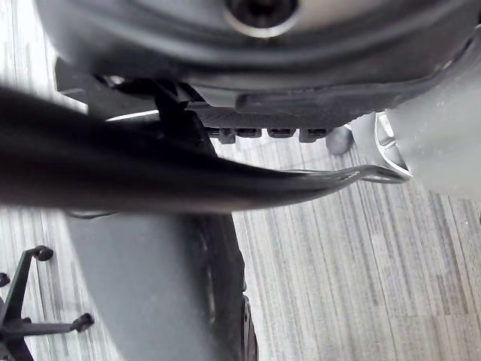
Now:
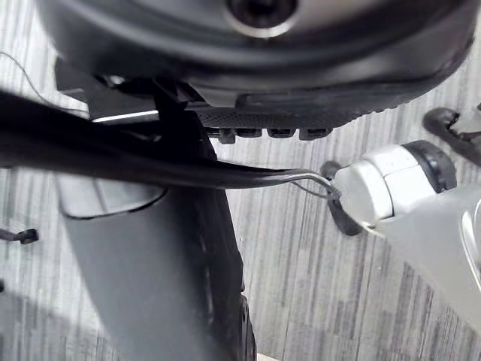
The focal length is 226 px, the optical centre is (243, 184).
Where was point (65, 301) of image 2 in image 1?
out of view
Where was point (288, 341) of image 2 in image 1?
[397, 341]
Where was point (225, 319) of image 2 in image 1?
on the gripper
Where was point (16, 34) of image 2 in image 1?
hidden
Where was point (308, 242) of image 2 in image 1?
[377, 224]
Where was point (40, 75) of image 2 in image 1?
hidden
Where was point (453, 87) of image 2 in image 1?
hidden
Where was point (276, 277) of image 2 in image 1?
[357, 275]
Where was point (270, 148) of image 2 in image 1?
[300, 145]
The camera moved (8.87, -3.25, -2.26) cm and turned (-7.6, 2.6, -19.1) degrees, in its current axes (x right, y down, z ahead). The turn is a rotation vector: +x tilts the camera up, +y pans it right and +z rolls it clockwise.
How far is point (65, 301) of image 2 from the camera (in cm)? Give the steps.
Same point in image 1: out of view, so can't triangulate
Depth ≈ 87.8 cm
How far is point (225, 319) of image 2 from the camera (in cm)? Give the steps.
Same point in image 1: it moves with the camera, so can't triangulate
Depth ≈ 6.8 cm
